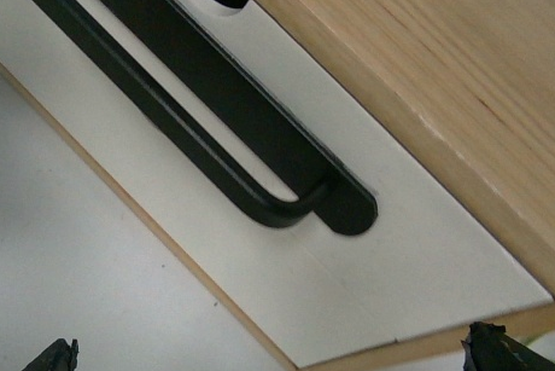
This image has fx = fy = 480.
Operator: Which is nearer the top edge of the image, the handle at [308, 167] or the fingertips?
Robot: The handle at [308, 167].
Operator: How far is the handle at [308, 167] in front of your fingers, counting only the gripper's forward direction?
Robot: 0.101 m.
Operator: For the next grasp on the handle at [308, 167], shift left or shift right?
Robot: Right.
